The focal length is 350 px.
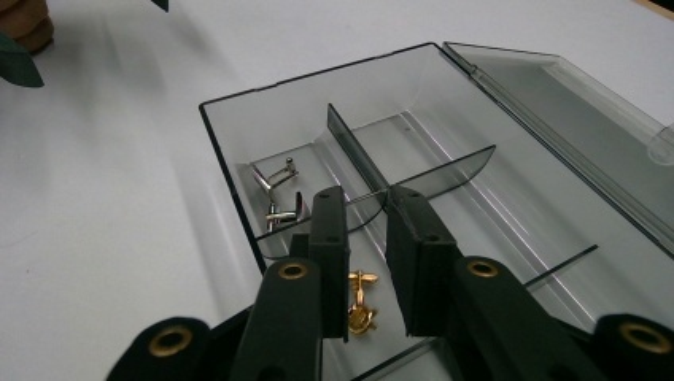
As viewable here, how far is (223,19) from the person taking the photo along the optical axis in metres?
0.273

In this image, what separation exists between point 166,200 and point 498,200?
0.166 metres

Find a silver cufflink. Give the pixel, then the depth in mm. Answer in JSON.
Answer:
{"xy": [266, 181], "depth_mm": 161}

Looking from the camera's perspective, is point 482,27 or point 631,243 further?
point 482,27

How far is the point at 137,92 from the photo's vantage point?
21.9cm

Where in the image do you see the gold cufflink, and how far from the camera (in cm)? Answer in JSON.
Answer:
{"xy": [361, 300], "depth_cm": 13.4}

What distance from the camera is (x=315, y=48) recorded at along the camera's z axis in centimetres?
25.4

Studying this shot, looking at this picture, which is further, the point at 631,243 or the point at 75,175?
the point at 75,175

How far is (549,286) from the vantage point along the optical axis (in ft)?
0.485

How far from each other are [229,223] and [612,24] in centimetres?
34.3

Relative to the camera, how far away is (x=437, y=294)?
7.3cm

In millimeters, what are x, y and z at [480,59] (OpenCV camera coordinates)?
(106, -96, 252)

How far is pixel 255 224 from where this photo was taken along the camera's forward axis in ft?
0.536

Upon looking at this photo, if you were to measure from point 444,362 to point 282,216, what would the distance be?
0.087 meters

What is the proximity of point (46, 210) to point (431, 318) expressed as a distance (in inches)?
7.34

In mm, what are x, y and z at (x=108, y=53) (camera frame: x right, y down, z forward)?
(-161, -97, 243)

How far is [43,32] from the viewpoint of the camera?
0.233 m

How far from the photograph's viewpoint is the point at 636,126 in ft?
0.699

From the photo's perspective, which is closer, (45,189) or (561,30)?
(45,189)
